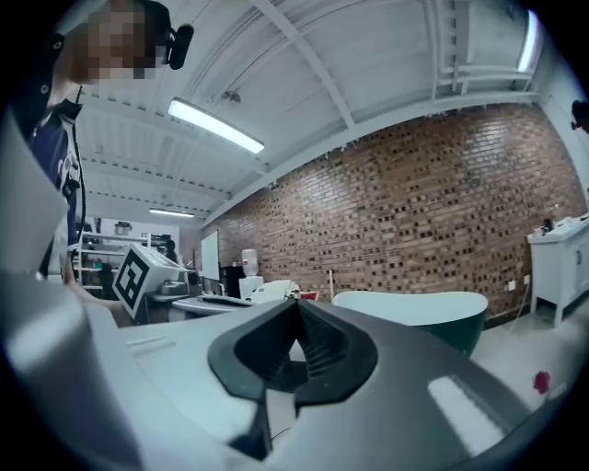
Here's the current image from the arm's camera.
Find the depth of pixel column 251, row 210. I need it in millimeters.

2584 mm

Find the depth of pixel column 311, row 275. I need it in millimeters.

1730 mm

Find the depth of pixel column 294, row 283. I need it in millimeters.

1072 mm

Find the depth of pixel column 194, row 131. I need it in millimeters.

1360 mm

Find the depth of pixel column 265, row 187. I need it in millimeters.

2409 mm

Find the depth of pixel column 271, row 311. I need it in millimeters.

90 mm

